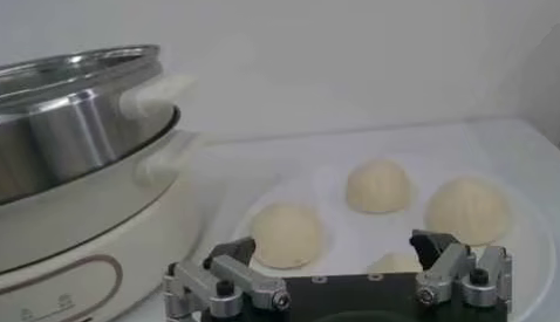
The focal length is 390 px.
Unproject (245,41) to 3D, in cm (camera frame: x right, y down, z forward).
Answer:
(-5.8, -20.4, 66.3)

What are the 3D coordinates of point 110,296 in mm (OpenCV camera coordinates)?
(-159, 128, 380)

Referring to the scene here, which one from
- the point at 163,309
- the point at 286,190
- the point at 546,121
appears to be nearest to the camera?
the point at 163,309

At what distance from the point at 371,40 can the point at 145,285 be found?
19.00 inches

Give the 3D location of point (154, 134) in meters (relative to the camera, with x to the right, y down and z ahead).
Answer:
(-0.122, -0.026, 0.387)

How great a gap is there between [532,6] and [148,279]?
0.644 metres

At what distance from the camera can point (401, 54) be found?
2.038 feet

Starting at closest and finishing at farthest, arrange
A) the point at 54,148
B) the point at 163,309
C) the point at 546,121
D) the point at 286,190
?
the point at 54,148 < the point at 163,309 < the point at 286,190 < the point at 546,121

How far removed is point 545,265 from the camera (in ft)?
1.036

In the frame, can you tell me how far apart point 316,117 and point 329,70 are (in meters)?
0.092

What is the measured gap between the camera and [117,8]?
0.676m

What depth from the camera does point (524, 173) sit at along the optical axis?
479 mm

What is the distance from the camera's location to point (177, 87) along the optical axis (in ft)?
1.273

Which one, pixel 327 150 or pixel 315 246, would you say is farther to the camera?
pixel 327 150

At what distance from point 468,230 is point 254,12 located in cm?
46.8

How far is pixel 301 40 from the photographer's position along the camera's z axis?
0.643 metres

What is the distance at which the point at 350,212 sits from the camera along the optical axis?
1.506ft

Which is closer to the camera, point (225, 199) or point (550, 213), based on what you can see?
point (550, 213)

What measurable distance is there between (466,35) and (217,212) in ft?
1.540

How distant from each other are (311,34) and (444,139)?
0.924ft

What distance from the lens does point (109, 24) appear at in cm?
69.0

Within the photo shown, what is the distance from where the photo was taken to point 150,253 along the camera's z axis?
0.404 meters

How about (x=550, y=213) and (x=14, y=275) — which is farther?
(x=550, y=213)
